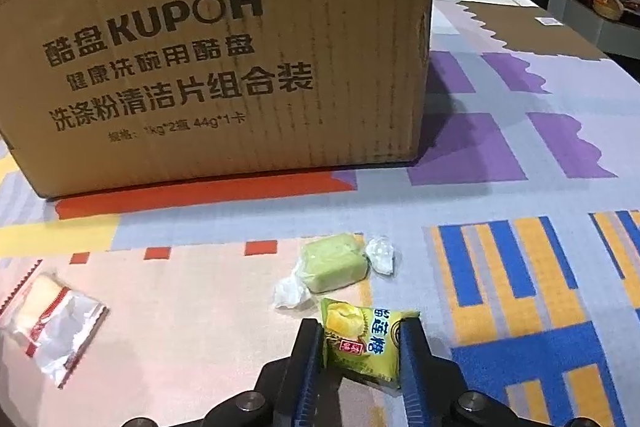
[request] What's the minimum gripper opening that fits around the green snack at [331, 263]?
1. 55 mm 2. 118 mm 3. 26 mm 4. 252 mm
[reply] 3. 26 mm
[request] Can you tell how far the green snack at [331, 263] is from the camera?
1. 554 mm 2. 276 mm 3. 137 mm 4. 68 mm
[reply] 3. 137 mm
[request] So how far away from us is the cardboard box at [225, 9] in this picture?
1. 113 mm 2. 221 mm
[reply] 1. 113 mm
